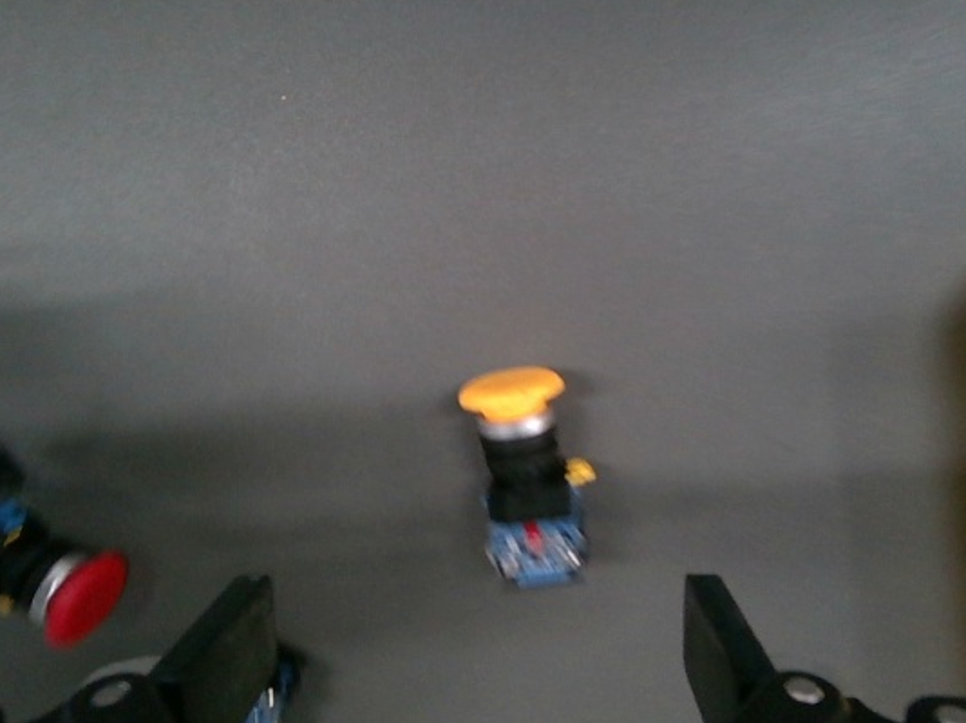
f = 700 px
How long is the yellow button @ (509, 394) physically?
I'd put the yellow button @ (509, 394) at 3.8 centimetres.
